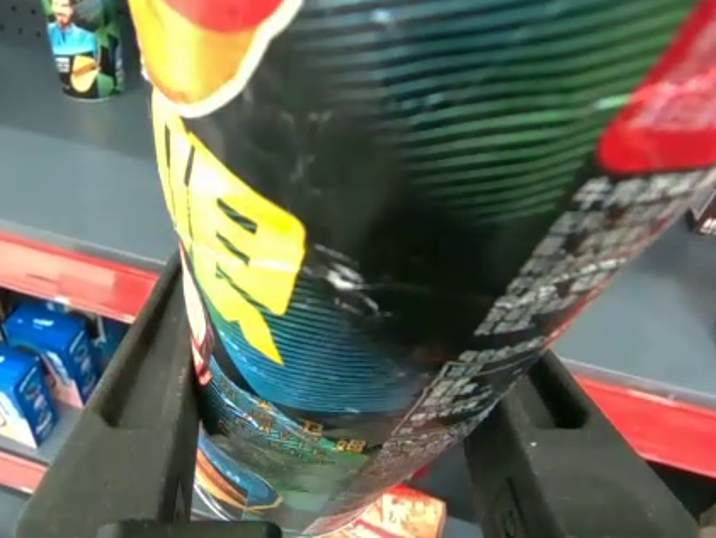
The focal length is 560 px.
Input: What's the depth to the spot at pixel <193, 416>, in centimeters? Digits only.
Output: 8.8
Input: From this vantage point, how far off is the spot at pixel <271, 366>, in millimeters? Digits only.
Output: 69
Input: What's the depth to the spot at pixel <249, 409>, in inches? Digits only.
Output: 3.1
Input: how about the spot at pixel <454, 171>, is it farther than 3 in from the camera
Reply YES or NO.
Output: NO
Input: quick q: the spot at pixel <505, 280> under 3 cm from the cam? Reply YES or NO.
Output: NO
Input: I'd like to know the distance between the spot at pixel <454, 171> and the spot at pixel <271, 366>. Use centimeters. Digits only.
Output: 3.6
